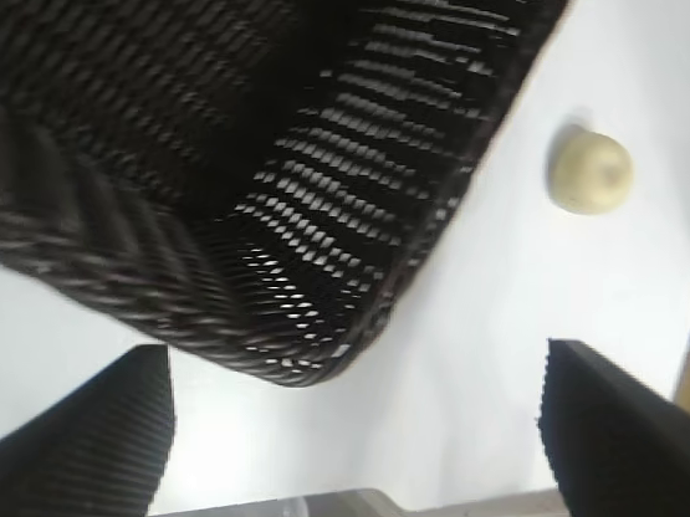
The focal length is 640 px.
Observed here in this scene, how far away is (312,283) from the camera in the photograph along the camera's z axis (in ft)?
0.986

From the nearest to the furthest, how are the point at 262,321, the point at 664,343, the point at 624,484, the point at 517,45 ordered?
the point at 624,484
the point at 262,321
the point at 517,45
the point at 664,343

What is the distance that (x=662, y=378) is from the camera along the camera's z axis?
82.7 centimetres

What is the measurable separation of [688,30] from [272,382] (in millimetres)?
652

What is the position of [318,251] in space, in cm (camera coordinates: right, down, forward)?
(-1.3, -0.3, 31.4)

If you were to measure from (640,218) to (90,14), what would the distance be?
24.11 inches

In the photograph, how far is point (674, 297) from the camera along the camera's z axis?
2.615 ft

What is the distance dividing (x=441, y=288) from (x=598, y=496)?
42.5 cm

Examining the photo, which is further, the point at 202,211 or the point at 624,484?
the point at 202,211

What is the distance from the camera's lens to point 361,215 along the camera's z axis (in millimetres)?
314

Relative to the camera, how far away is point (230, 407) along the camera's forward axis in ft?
1.277

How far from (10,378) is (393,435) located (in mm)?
316

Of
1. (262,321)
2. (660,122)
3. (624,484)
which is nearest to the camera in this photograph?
(624,484)

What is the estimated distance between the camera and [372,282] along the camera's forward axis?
0.290m

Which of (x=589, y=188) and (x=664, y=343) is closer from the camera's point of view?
(x=589, y=188)

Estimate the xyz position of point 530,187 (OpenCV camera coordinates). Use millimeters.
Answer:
(166, -64, 572)

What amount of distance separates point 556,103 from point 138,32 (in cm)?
39.6

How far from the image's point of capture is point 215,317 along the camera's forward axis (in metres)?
0.231

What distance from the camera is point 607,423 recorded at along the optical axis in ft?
0.322

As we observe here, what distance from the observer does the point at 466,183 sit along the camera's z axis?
0.303 metres

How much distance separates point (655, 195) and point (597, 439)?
0.691 meters

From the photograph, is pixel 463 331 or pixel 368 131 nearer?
pixel 368 131

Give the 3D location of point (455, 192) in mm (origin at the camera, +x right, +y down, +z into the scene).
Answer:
(52, -31, 300)
